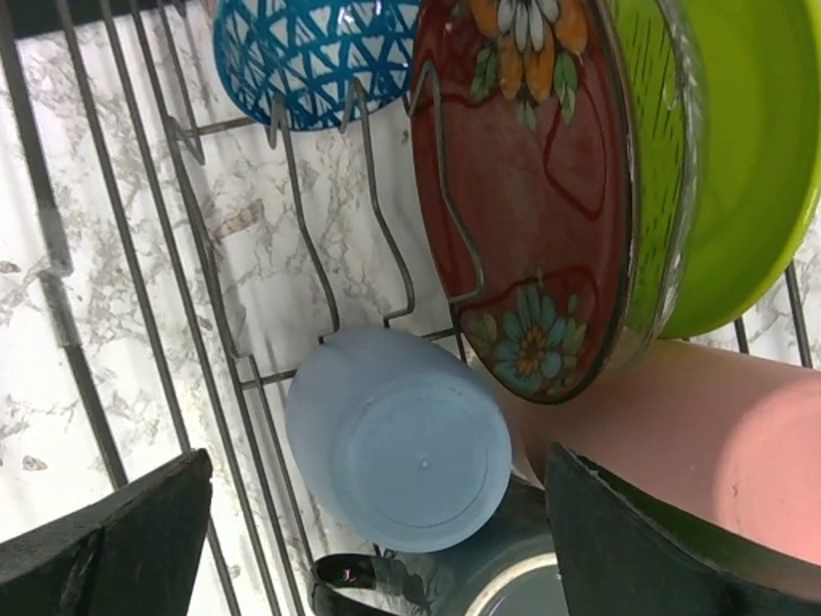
1. To get farther from the pink cup at (767, 448), which way should the gripper slide sideways in the camera's view, left or right?
(A) right
(B) left
B
2. To spot the lime-green dish at (767, 48) near the beginning of an edge-to-edge sweep of the photo, should the sweep begin at the right or left edge?
(A) right
(B) left
A
3. If the pink cup at (767, 448) and the light blue cup at (397, 432) traded places, would the light blue cup at (397, 432) end up to the left or right of the pink cup at (767, 448)?
(A) right
(B) left
A
4. Once the photo is flipped left to right, which side of the frame holds the lime-green dish at (767, 48), left or right?
(A) right
(B) left
B
